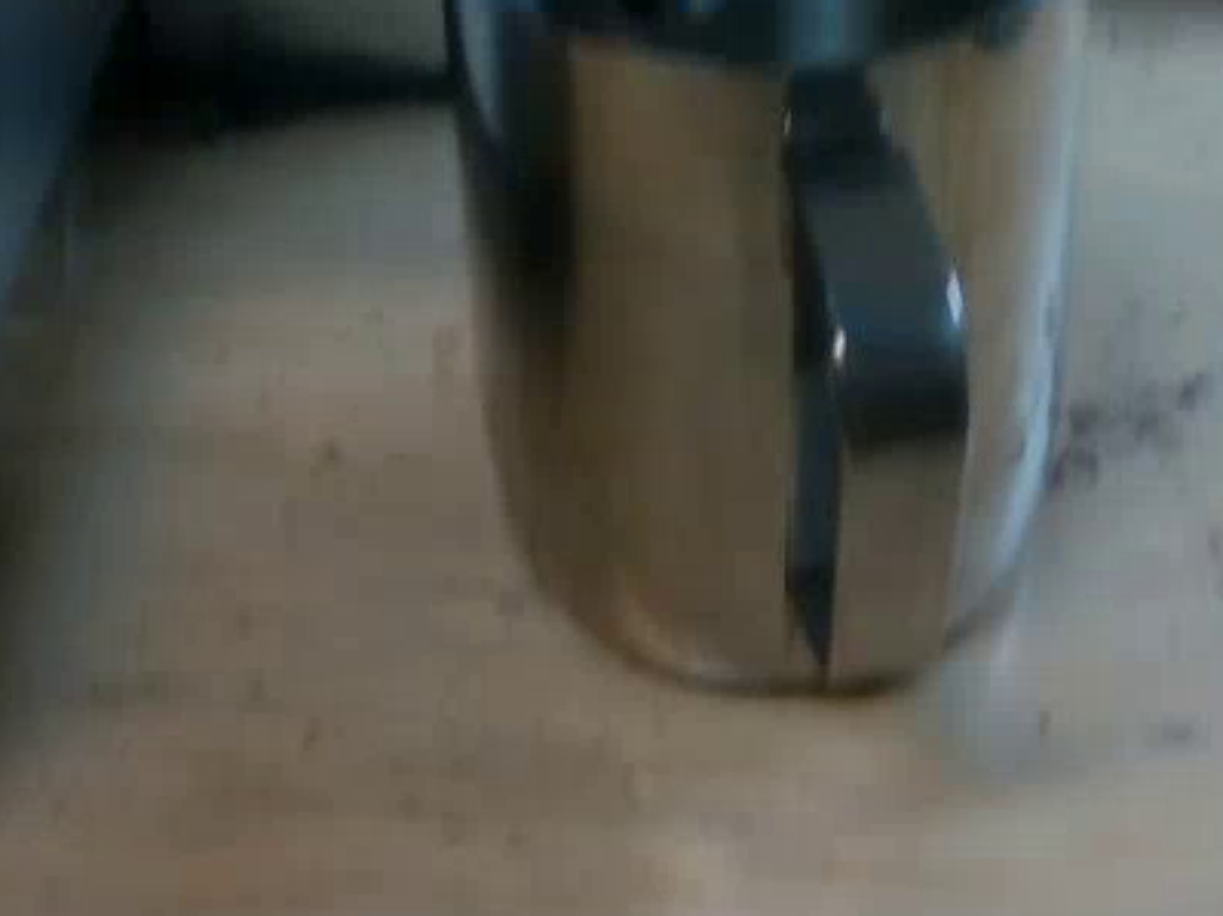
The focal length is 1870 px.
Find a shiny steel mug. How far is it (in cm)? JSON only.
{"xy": [761, 298], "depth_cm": 20.1}
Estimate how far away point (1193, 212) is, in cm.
31.5
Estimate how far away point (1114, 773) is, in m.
0.247
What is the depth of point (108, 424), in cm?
28.9
